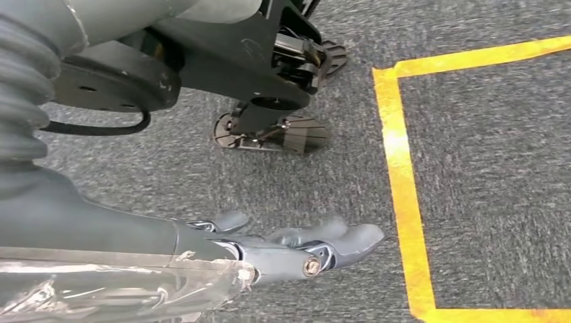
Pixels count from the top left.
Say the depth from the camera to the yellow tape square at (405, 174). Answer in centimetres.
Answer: About 23.1 cm
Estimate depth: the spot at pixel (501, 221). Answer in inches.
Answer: About 8.4 in
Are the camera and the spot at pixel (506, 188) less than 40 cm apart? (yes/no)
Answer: Yes
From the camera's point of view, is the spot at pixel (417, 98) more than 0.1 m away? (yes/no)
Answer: Yes
